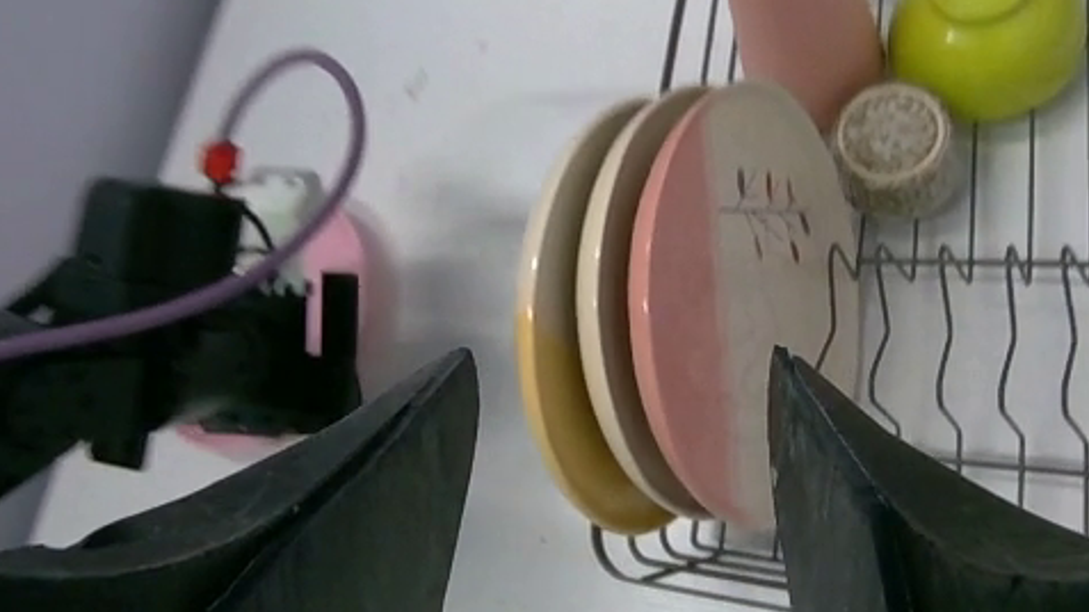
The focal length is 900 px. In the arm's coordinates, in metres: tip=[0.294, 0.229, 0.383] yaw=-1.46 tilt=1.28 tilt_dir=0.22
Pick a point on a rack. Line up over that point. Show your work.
Rack: at (1035, 332)
Where the gripper would land: (899, 547)
Gap right in the picture ≈ 0.084 m
Gap up in the picture ≈ 0.108 m
Picture right, in the arm's axes = (cos(yaw), sin(yaw)) = (cos(-1.46), sin(-1.46)) = (0.111, -0.994)
Picture up, in the arm's axes = (-sin(yaw), cos(yaw)) = (0.994, 0.111)
Move = gap right × picture right + gap up × picture up = 0.084 × (0.111, -0.994) + 0.108 × (0.994, 0.111) = (0.117, -0.072) m
Target = tip + move = (0.294, 0.229) + (0.117, -0.072) = (0.411, 0.157) m
Distance to move = √(0.117² + (-0.072)²) = 0.137 m
Already lined up (within 0.02 m)? 0.137 ≥ 0.02, so no
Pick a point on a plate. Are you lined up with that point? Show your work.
Plate: at (740, 213)
Where the gripper would land: (899, 547)
Gap right in the picture ≈ -0.041 m
Gap up in the picture ≈ 0.139 m
Picture right, in the arm's axes = (cos(yaw), sin(yaw)) = (cos(-1.46), sin(-1.46)) = (0.111, -0.994)
Picture up, in the arm's axes = (-sin(yaw), cos(yaw)) = (0.994, 0.111)
Move = gap right × picture right + gap up × picture up = -0.041 × (0.111, -0.994) + 0.139 × (0.994, 0.111) = (0.134, 0.056) m
Target = tip + move = (0.294, 0.229) + (0.134, 0.056) = (0.428, 0.285) m
Distance to move = √(0.134² + 0.056²) = 0.145 m
Lined up (within 0.02 m)? 0.145 ≥ 0.02, so no
